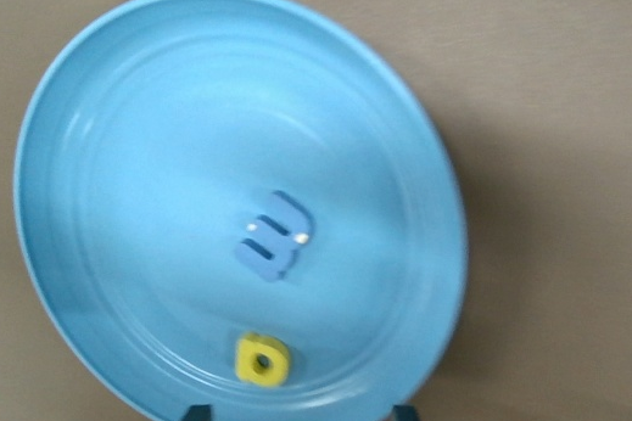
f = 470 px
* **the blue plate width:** 19.2 centimetres
